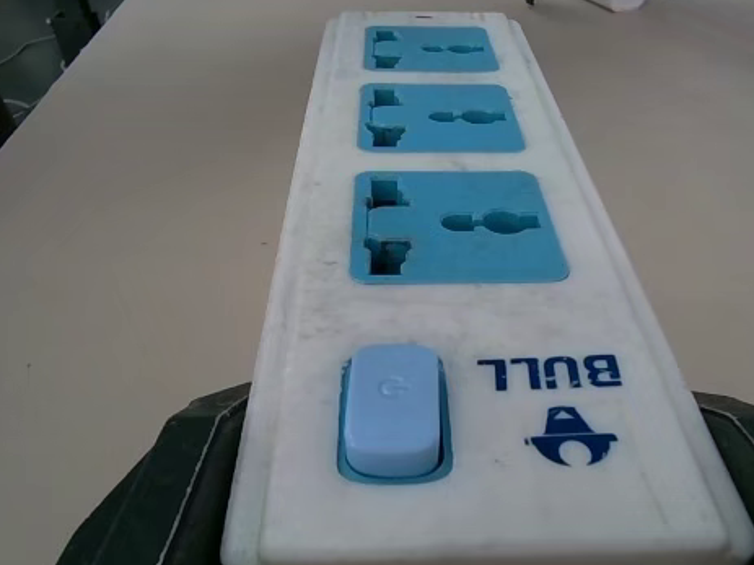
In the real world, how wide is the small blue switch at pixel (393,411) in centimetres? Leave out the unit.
1.1
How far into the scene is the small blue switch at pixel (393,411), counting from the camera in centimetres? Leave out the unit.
7.1
